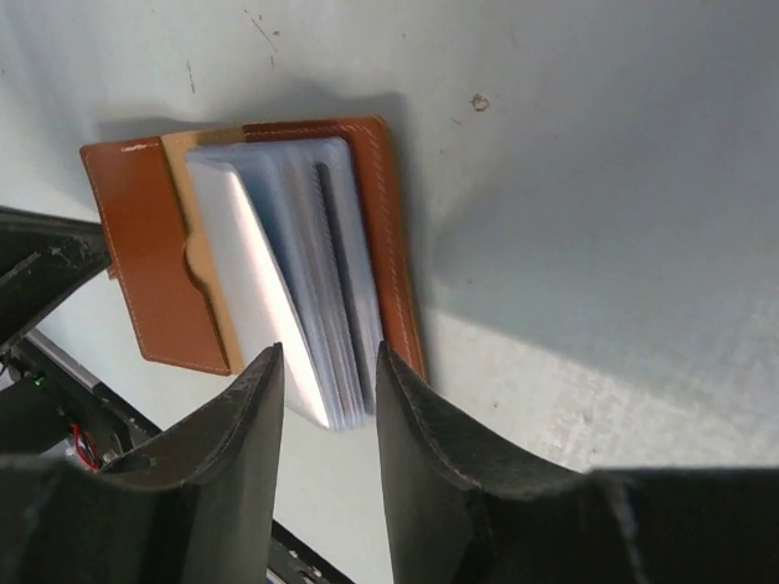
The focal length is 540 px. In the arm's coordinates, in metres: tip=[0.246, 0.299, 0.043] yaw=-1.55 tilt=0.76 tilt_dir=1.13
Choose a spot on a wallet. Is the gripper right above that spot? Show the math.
Wallet: pixel (251, 211)
Where the gripper would land: (372, 325)
Error right in the image ≈ -0.032 m
Error up in the image ≈ 0.034 m
Image right, in the arm's axes = (cos(yaw), sin(yaw)) = (cos(-1.55), sin(-1.55)) = (0.021, -1.000)
Image up, in the arm's axes = (-sin(yaw), cos(yaw)) = (1.000, 0.021)
Move = error right · image right + error up · image up = -0.032 · (0.021, -1.000) + 0.034 · (1.000, 0.021) = (0.033, 0.033) m
Target = tip + move = (0.246, 0.299) + (0.033, 0.033) = (0.279, 0.332) m
Length of the move = √(0.033² + 0.033²) = 0.047 m
Lined up (within 0.02 m)? 0.047 ≥ 0.02, so no
